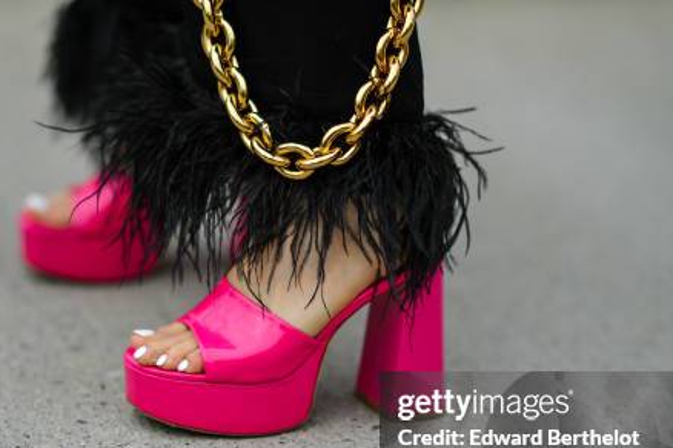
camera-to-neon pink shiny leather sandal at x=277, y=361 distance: 111.7 centimeters.
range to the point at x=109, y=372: 123.0 centimeters.
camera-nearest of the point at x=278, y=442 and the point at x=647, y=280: The point at x=278, y=442.
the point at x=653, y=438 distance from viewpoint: 114.3 centimeters.
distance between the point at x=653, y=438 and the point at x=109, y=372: 39.3 centimeters.
